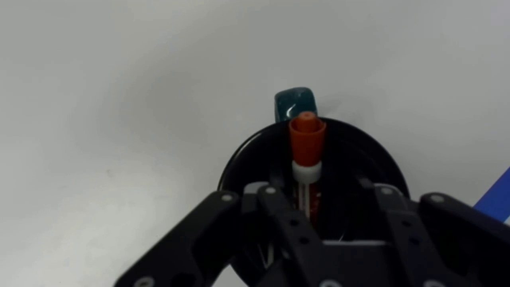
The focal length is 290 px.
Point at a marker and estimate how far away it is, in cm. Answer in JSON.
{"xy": [307, 126], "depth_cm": 15.2}
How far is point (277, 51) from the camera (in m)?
0.28
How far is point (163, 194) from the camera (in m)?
0.26
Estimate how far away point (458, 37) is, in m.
0.27
